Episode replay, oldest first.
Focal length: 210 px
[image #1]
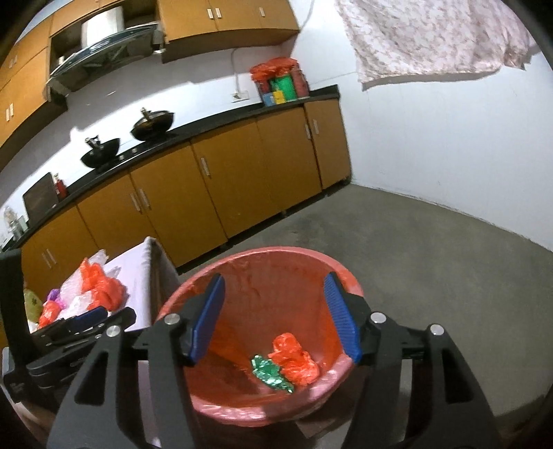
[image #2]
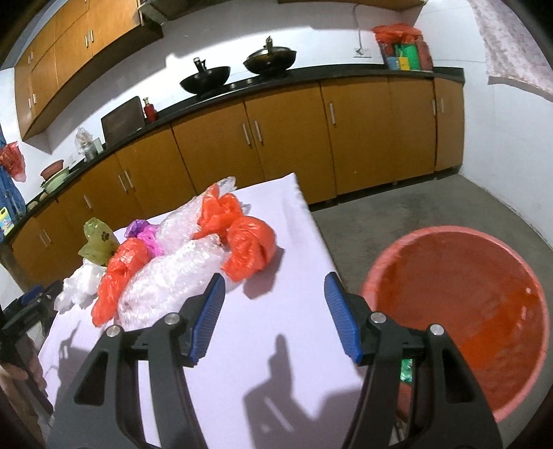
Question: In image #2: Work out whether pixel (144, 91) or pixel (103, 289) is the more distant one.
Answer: Comparing how far pixel (144, 91) and pixel (103, 289) are from the camera, the farther is pixel (144, 91).

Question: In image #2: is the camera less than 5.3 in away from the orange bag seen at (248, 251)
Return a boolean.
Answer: False

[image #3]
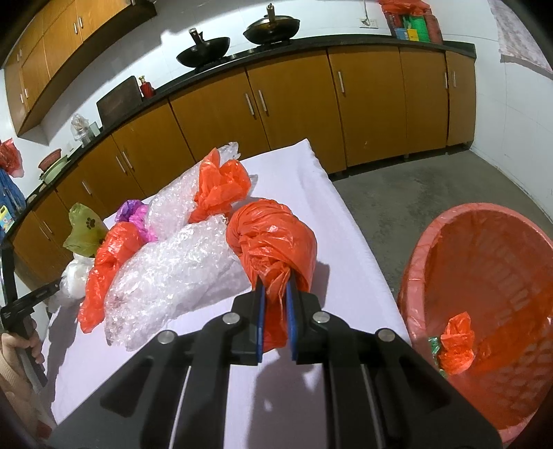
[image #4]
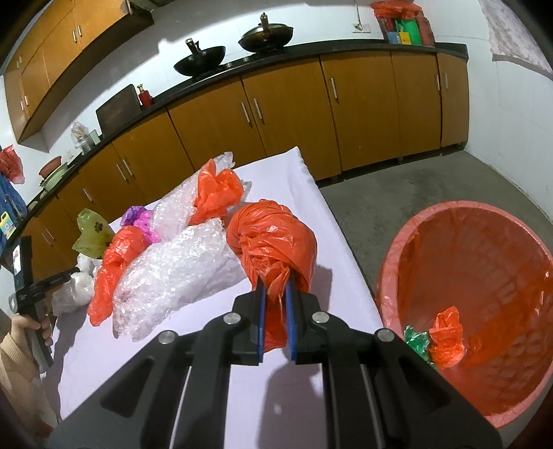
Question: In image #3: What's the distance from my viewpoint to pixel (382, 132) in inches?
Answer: Looking through the camera, pixel (382, 132) is about 38.1 in away.

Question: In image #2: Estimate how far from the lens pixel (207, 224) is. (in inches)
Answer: Along the camera's viewing axis, pixel (207, 224) is 10.5 in out.

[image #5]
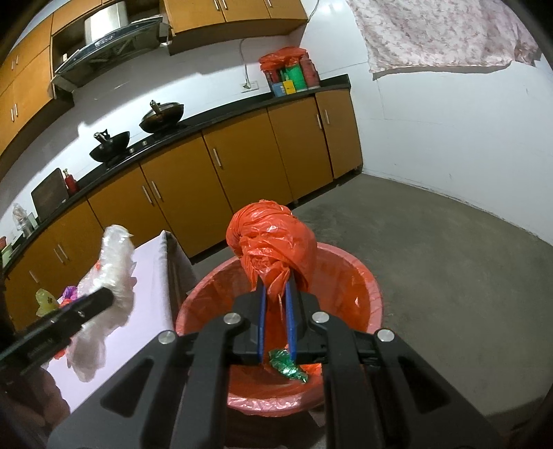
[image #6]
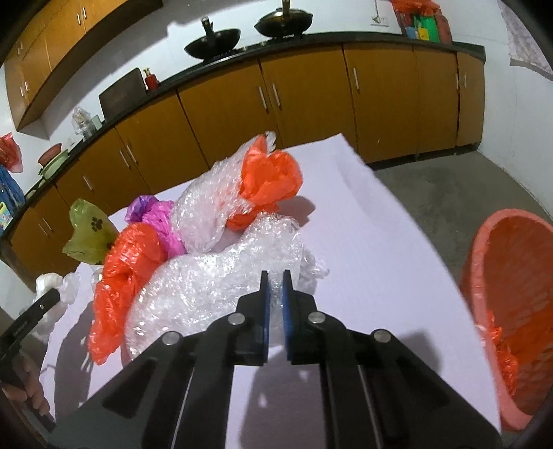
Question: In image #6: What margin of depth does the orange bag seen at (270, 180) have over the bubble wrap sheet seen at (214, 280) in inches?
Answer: The orange bag seen at (270, 180) is farther from the camera than the bubble wrap sheet seen at (214, 280) by 1.7 in.

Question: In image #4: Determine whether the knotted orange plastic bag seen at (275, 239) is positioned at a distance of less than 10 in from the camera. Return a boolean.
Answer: True

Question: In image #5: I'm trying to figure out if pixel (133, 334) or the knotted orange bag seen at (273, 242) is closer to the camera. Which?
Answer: The nearer to the camera, of pixel (133, 334) and the knotted orange bag seen at (273, 242), is the knotted orange bag seen at (273, 242).

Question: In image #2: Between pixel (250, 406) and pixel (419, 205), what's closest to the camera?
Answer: From the camera's viewpoint, the closer of pixel (250, 406) and pixel (419, 205) is pixel (250, 406).

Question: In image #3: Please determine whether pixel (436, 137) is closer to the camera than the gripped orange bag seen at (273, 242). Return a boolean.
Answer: False

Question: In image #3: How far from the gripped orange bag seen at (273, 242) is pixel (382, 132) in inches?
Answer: The real-world distance between pixel (382, 132) and the gripped orange bag seen at (273, 242) is approximately 45.4 in.

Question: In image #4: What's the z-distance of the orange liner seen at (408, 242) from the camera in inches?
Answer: The distance from the camera to the orange liner seen at (408, 242) comes out to 7.5 in.

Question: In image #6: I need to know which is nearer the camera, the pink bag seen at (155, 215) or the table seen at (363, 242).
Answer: Out of the pink bag seen at (155, 215) and the table seen at (363, 242), closest to the camera is the table.

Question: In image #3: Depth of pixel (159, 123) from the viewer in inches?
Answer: The estimated depth of pixel (159, 123) from the camera is 32.6 in.

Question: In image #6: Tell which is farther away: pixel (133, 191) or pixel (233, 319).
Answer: Looking at pixel (133, 191) and pixel (233, 319), the one further back is pixel (133, 191).

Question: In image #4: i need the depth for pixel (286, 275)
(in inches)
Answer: Along the camera's viewing axis, pixel (286, 275) is 4.1 in out.

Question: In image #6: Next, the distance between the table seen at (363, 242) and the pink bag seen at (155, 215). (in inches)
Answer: The Euclidean distance from the table seen at (363, 242) to the pink bag seen at (155, 215) measures 9.4 in.

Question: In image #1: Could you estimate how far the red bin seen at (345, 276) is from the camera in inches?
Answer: The distance from the camera to the red bin seen at (345, 276) is 9.9 in.

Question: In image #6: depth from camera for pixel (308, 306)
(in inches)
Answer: Pixel (308, 306) sits 3.5 in from the camera.

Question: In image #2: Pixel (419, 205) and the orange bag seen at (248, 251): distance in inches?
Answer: distance from pixel (419, 205) to the orange bag seen at (248, 251) is roughly 47.8 in

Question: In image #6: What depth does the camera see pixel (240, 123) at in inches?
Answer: Along the camera's viewing axis, pixel (240, 123) is 34.3 in out.

